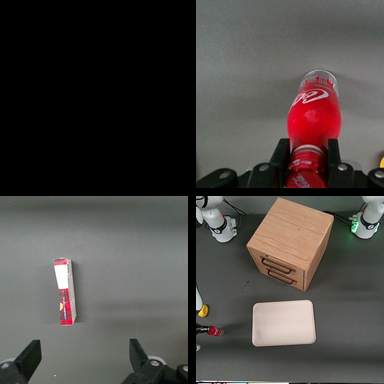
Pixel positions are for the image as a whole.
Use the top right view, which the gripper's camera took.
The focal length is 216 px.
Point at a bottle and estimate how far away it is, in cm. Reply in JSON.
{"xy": [313, 116], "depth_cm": 16.9}
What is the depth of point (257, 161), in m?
0.335
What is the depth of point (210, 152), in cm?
33.2
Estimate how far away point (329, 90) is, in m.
0.214
